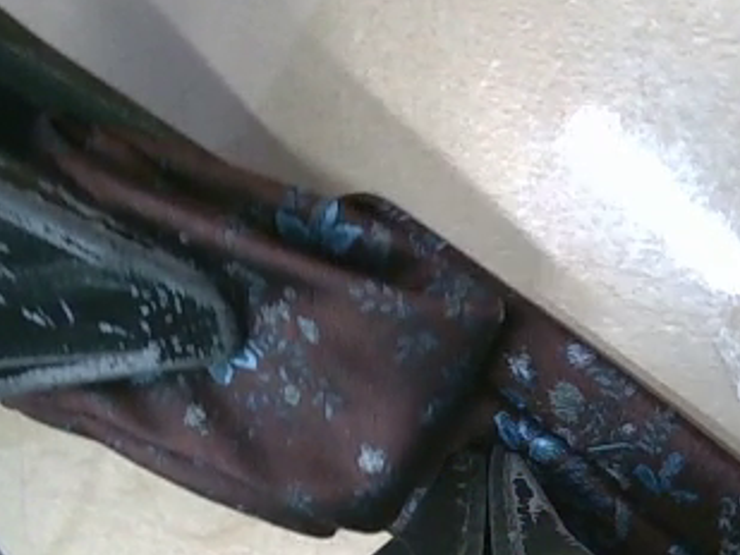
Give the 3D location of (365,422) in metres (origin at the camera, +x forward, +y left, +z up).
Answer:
(0.137, 0.000, -0.021)

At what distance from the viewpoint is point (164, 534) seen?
0.215 m

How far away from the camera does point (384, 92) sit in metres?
0.162

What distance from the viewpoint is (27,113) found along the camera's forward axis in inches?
5.74

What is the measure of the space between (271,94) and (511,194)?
0.055 m

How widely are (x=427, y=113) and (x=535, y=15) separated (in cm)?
2.4

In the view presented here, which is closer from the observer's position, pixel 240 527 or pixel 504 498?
pixel 504 498

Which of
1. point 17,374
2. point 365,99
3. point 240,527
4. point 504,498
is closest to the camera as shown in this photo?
point 504,498

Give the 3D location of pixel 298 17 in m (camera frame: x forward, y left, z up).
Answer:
(0.173, 0.012, 0.045)

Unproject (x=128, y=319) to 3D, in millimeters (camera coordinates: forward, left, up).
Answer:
(135, 33, -6)

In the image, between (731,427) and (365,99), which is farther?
(365,99)

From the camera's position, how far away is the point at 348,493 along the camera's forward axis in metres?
0.138

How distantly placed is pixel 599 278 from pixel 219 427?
0.199ft

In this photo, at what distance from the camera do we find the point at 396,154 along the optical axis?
0.161m

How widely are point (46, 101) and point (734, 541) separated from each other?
0.116 m

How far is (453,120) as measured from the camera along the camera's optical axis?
15.3cm

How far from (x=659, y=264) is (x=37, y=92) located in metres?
0.093

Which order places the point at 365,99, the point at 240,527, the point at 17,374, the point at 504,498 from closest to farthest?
the point at 504,498 < the point at 17,374 < the point at 365,99 < the point at 240,527

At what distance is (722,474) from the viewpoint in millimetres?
124

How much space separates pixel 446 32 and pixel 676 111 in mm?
42

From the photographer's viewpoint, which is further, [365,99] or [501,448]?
[365,99]

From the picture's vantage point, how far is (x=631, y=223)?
13.4cm

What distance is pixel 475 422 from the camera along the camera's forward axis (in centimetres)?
14.3
